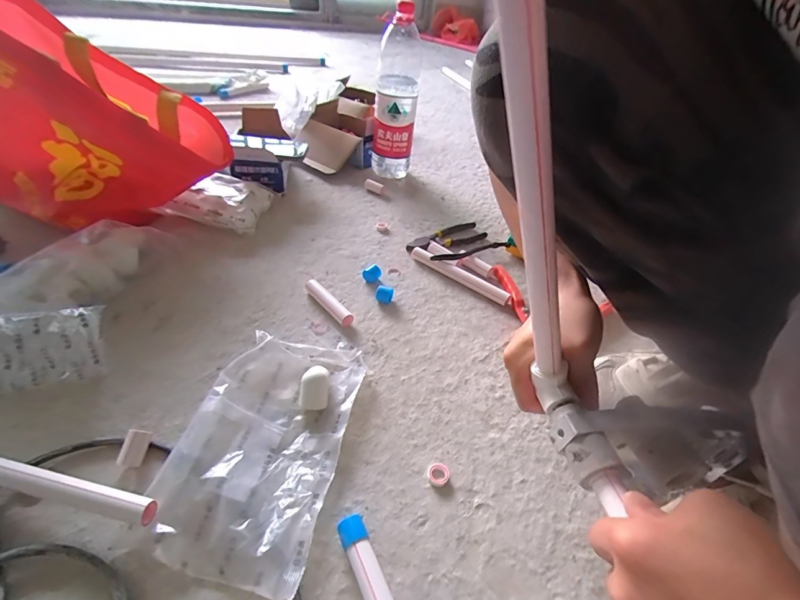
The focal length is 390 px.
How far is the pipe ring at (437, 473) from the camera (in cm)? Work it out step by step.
Edge pixels: (438, 462), (438, 488)
True span ≈ 2.5 cm
Apparent span = 488 - 462 = 26 px
Depth = focal length × true span / apparent span = 390 × 2.5 / 26 = 37.5 cm
